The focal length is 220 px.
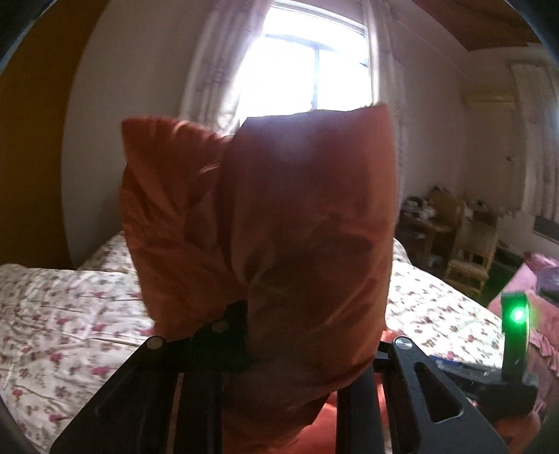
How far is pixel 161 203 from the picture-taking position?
7.4cm

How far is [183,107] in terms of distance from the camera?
3.332 ft

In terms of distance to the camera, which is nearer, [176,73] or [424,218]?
[176,73]

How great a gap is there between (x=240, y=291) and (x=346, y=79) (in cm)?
187.4

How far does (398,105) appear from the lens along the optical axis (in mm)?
1333

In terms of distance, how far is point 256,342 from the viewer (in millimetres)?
64

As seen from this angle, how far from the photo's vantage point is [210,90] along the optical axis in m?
1.01

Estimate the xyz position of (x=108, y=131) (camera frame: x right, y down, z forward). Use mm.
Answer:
(-1200, -708, 1019)

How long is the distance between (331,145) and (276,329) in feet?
0.18

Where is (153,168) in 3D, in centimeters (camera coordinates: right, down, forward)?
(-5.0, -2.5, 7.2)

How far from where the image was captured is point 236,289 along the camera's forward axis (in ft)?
0.25

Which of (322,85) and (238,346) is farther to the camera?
(322,85)

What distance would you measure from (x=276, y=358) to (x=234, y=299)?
0.091 feet

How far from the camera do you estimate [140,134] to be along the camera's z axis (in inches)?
2.75

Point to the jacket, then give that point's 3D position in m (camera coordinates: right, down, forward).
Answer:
[273, 227], at (-0.002, -0.001, 0.060)

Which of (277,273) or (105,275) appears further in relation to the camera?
(105,275)

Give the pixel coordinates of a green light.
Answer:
(517,314)

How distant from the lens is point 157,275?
8.1 cm

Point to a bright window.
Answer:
(311, 70)

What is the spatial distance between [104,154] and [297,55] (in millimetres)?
1582
